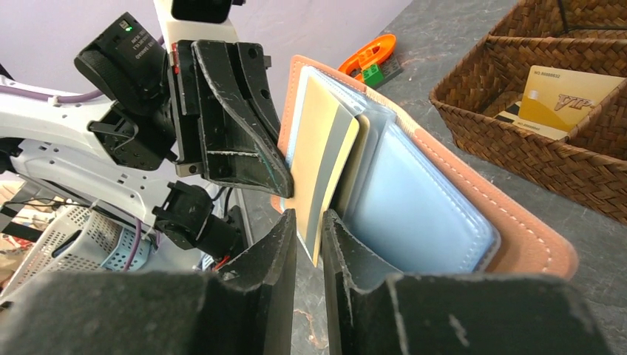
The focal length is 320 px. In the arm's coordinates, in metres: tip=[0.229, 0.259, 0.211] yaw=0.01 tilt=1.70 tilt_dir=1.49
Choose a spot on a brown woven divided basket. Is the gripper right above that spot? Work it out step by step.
Brown woven divided basket: pixel (591, 155)
Spot straight below the gripper: (463, 346)
Error right in the image ≈ 0.135 m
Error up in the image ≈ 0.061 m
Image right, in the arm's axes = (cos(yaw), sin(yaw)) = (cos(0.01), sin(0.01)) = (1.000, 0.010)
Image up, in the arm's axes = (-sin(yaw), cos(yaw)) = (-0.010, 1.000)
Move = error right × image right + error up × image up = 0.135 × (1.000, 0.010) + 0.061 × (-0.010, 1.000) = (0.134, 0.062) m
Goal = tip + move = (0.229, 0.259) + (0.134, 0.062) = (0.363, 0.321) m
Length of the move = √(0.134² + 0.062²) = 0.148 m
Lined up (within 0.02 m)? 0.148 ≥ 0.02, so no
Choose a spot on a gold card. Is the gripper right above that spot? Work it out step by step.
Gold card: pixel (565, 92)
Spot straight below the gripper: (463, 346)
Error right in the image ≈ 0.171 m
Error up in the image ≈ 0.169 m
Image right, in the arm's axes = (cos(yaw), sin(yaw)) = (cos(0.01), sin(0.01)) = (1.000, 0.010)
Image up, in the arm's axes = (-sin(yaw), cos(yaw)) = (-0.010, 1.000)
Move = error right × image right + error up × image up = 0.171 × (1.000, 0.010) + 0.169 × (-0.010, 1.000) = (0.169, 0.171) m
Goal = tip + move = (0.229, 0.259) + (0.169, 0.171) = (0.398, 0.430) m
Length of the move = √(0.169² + 0.171²) = 0.240 m
Lined up (within 0.02 m)? 0.240 ≥ 0.02, so no
